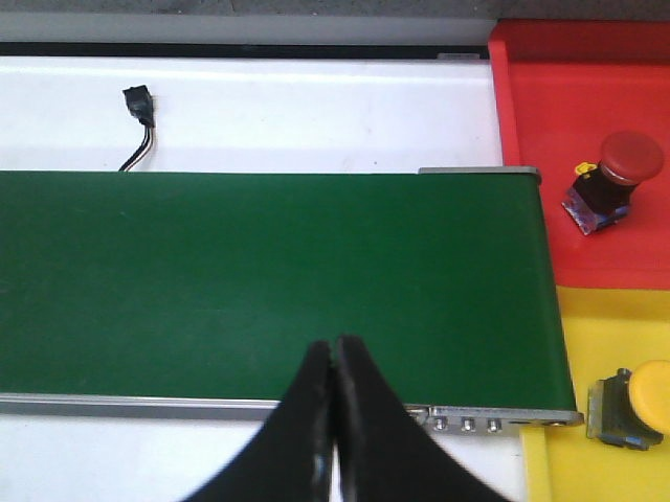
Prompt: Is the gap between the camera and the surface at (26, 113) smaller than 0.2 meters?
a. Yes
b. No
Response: b

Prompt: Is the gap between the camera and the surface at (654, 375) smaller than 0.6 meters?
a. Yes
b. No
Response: a

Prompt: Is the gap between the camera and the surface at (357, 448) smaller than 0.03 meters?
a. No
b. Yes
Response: a

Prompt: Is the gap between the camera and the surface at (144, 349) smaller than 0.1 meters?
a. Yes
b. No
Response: b

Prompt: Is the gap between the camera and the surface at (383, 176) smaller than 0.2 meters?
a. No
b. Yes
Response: a

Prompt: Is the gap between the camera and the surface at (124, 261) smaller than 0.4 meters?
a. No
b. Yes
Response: b

